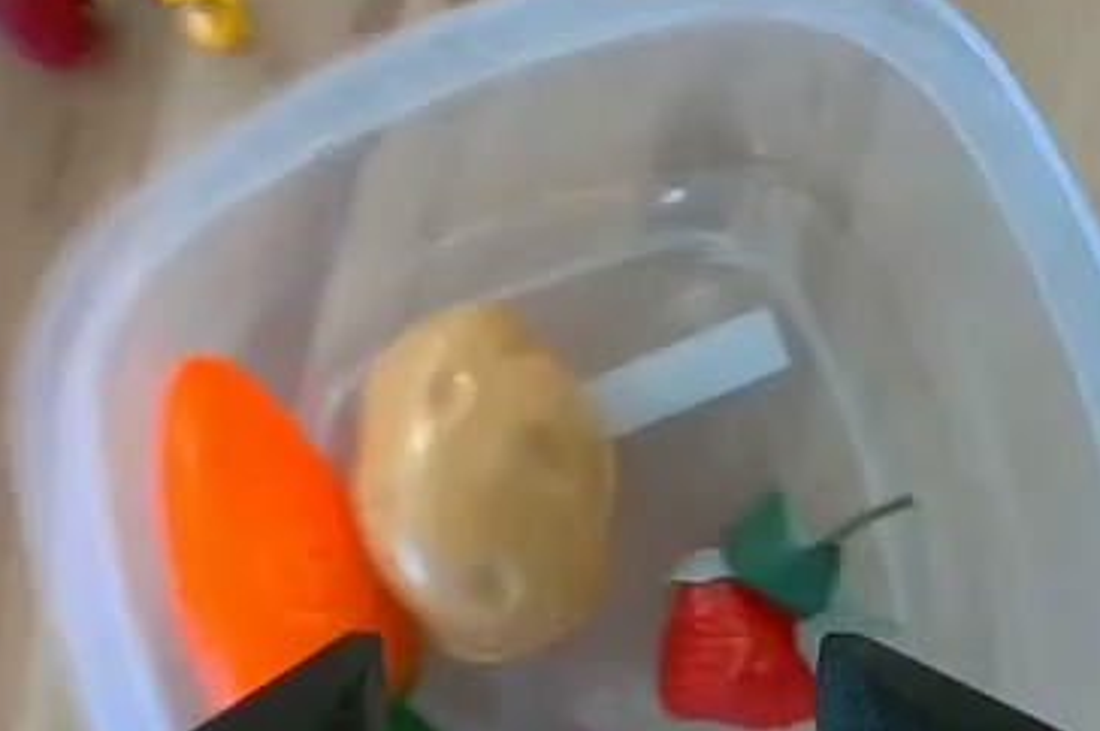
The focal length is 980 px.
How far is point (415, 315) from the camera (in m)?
0.197
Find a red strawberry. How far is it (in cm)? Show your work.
Pixel: (738, 675)
Edge pixels: (737, 584), (737, 726)
Span in the image = 726 − 584 = 142 px
Real span ≈ 2.4 cm
Depth = focal length × real span / span in the image = 980 × 2.4 / 142 = 16.6 cm
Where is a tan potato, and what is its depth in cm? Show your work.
Pixel: (482, 487)
Edge pixels: (416, 325), (550, 639)
Span in the image = √((550 − 416)² + (639 − 325)²) = 341 px
Real span ≈ 5.6 cm
Depth = focal length × real span / span in the image = 980 × 5.6 / 341 = 16.1 cm
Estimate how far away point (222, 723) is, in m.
0.081
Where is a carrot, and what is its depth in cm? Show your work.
Pixel: (273, 581)
Edge pixels: (164, 548), (351, 513)
Span in the image = √((351 − 164)² + (548 − 513)²) = 190 px
Real span ≈ 3.2 cm
Depth = focal length × real span / span in the image = 980 × 3.2 / 190 = 16.5 cm
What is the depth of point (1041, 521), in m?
0.183
